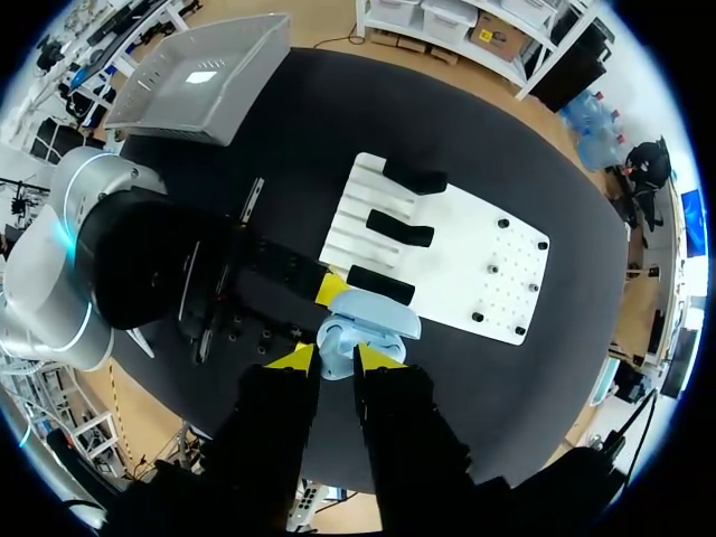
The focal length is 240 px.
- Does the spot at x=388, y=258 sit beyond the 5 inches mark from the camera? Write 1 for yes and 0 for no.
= 1
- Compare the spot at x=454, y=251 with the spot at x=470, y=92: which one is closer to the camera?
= spot at x=454, y=251
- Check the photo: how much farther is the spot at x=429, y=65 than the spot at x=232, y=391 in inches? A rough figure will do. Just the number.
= 30
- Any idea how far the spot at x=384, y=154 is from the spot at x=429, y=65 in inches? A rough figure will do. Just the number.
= 55
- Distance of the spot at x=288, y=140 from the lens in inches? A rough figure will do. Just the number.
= 11
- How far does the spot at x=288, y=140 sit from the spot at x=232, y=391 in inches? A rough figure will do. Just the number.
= 14
